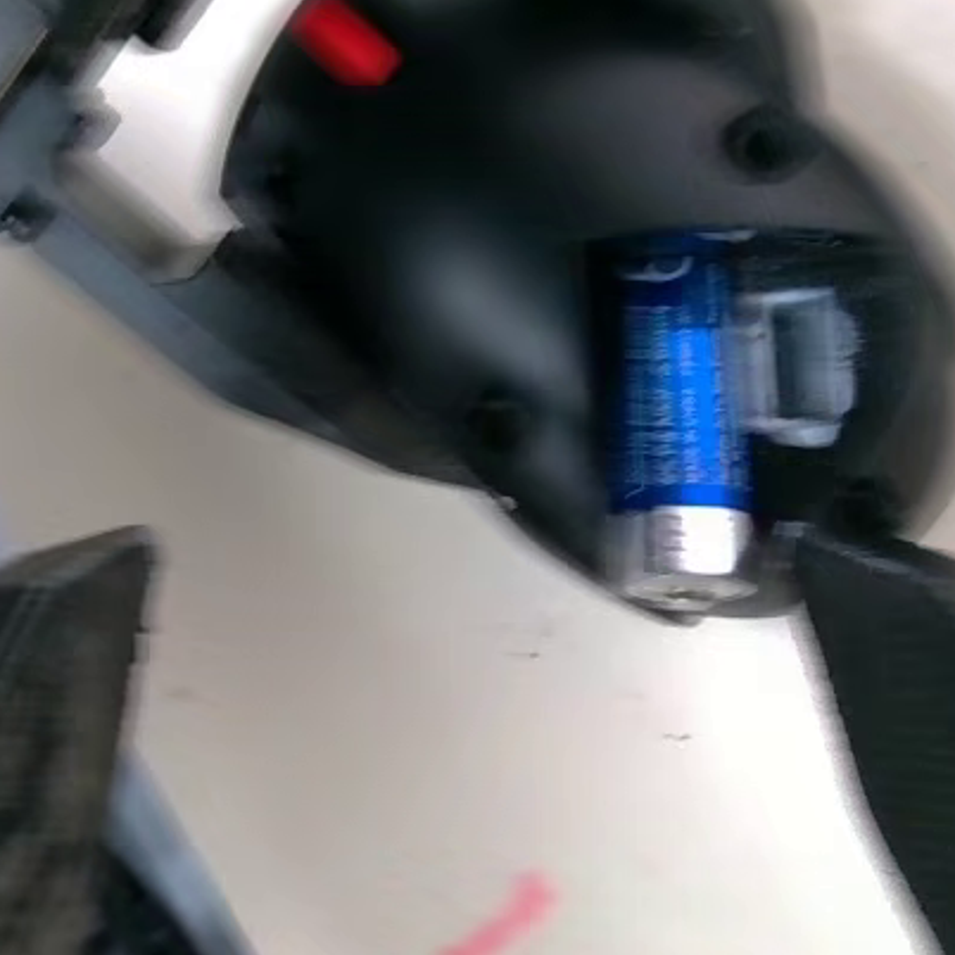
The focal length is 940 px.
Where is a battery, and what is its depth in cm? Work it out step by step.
Position in the image: (680, 490)
Opposite edges: (680, 236), (680, 611)
Span in pixels = 611 - 236 = 375 px
Actual span: about 4.5 cm
Depth = focal length * actual span / span in pixels = 940 * 4.5 / 375 = 11.3 cm
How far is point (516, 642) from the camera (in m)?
0.147
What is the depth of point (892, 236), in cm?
10.4
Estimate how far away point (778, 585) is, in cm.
11.0
